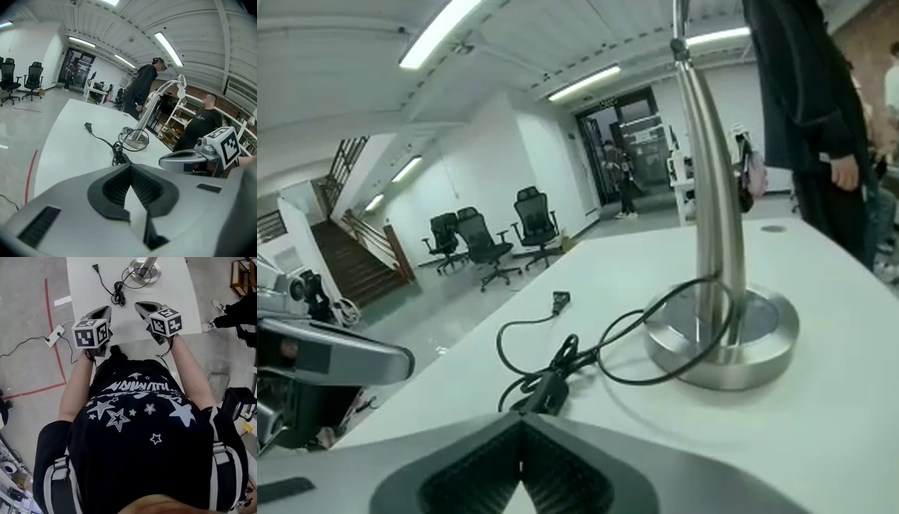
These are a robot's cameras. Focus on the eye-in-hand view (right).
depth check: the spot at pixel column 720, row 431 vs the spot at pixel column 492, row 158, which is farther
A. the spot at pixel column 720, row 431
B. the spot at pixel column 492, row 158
B.
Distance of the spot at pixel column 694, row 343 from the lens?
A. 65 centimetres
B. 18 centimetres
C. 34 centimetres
B.
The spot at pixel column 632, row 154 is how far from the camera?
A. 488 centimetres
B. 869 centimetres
A.
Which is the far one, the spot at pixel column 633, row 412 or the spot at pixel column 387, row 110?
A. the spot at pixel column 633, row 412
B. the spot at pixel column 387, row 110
B.
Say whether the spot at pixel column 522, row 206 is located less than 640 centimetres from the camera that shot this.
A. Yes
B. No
A.
